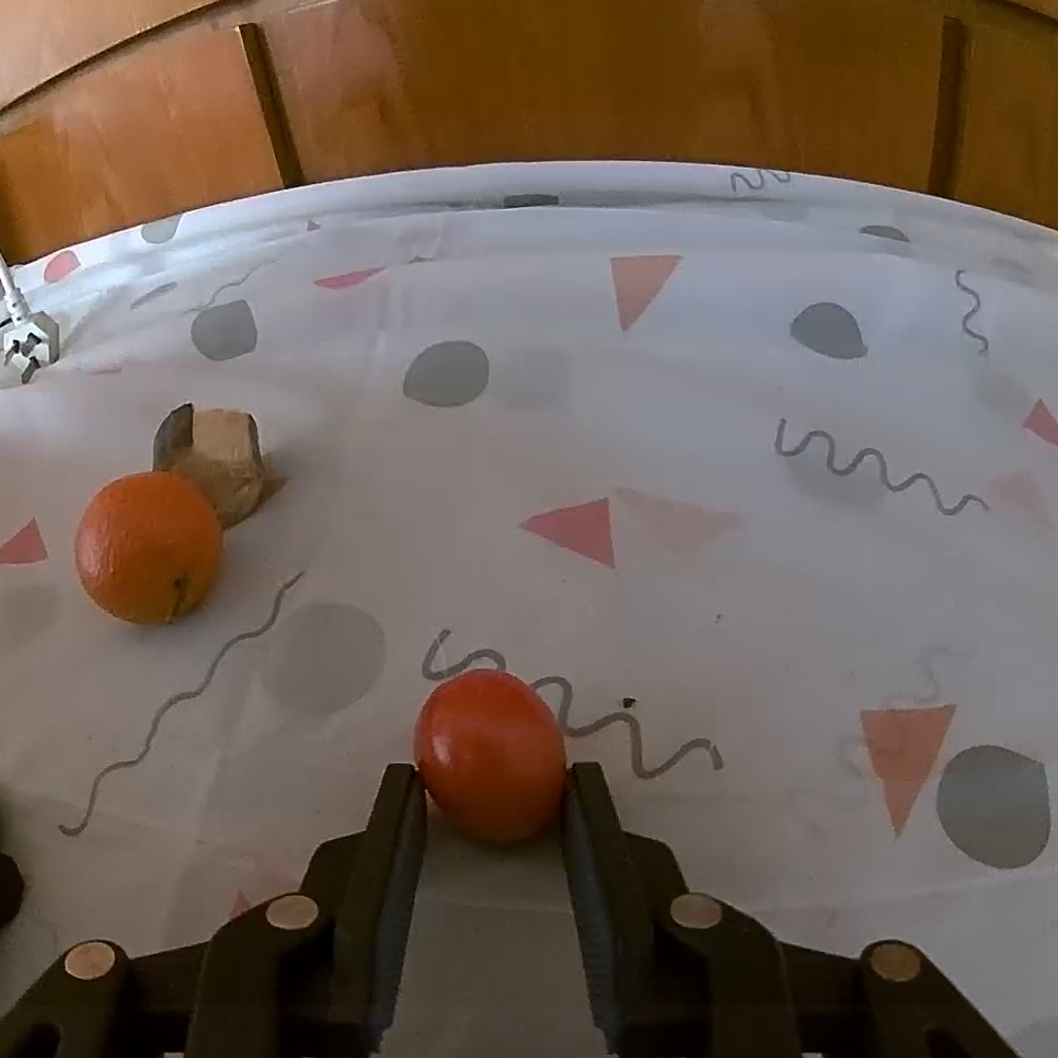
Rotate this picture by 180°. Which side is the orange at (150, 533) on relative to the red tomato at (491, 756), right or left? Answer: right
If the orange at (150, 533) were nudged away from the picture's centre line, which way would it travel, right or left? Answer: left
